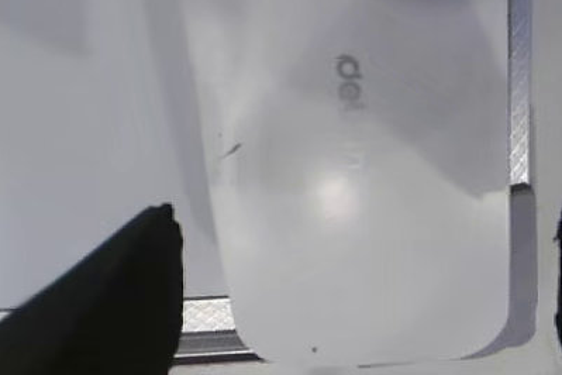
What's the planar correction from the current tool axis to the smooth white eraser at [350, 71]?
left by 0.3 centimetres, then up by 2.1 centimetres
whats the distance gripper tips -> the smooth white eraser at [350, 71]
3.7 centimetres
